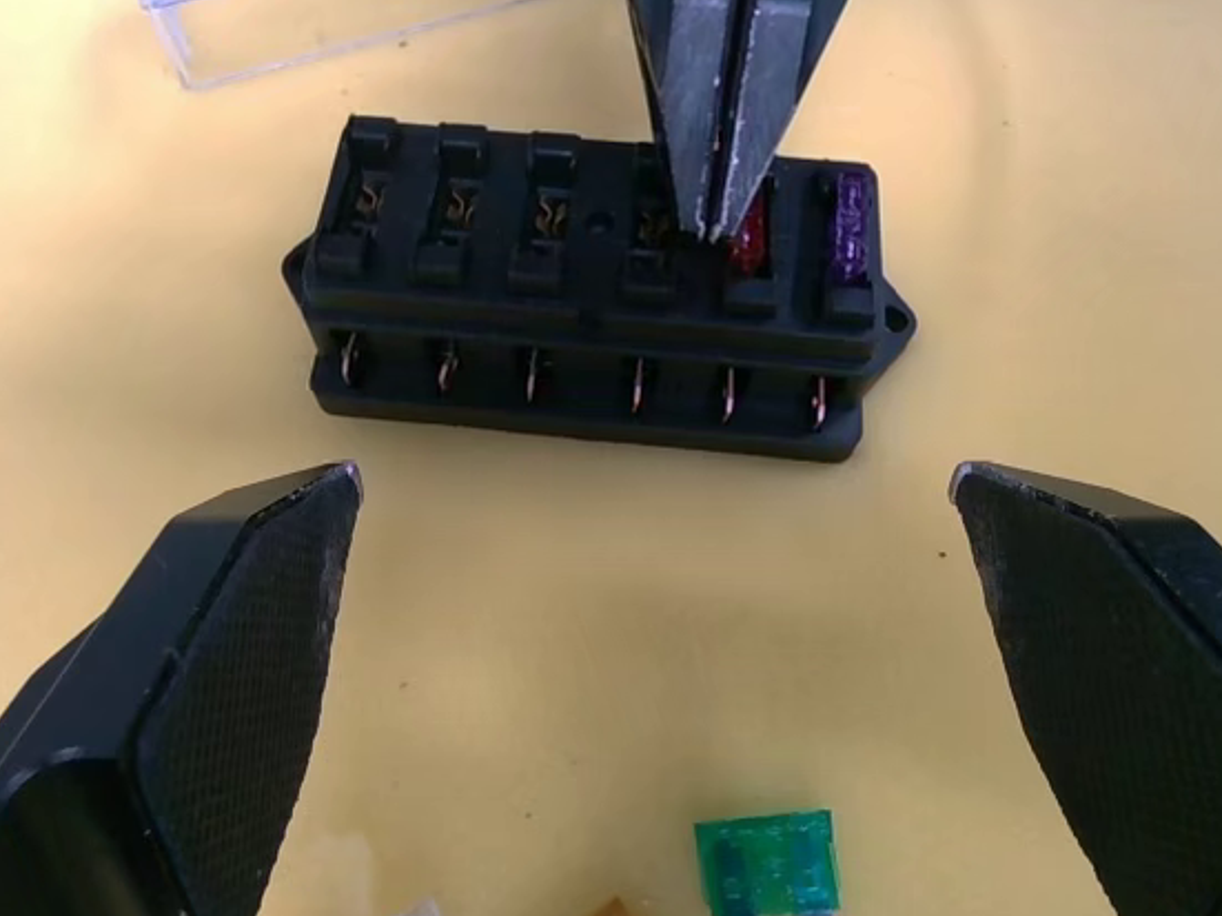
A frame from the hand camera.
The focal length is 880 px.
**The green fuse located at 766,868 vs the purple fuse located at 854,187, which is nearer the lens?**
the green fuse

